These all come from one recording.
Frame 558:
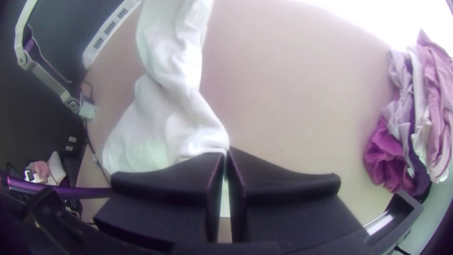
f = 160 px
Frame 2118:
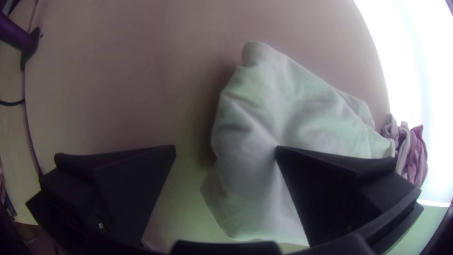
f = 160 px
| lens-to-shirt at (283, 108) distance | 117 millimeters. |
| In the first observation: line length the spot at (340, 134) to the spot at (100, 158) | 627 millimeters. |
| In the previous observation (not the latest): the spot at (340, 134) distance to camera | 238 millimeters. |
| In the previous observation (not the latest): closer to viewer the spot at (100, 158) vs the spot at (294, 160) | The spot at (294, 160). |
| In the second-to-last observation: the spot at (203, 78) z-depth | 350 millimeters. |
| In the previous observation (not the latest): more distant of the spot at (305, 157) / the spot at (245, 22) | The spot at (245, 22). |
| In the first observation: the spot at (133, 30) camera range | 529 millimeters. |
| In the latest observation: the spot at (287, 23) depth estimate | 190 millimeters. |
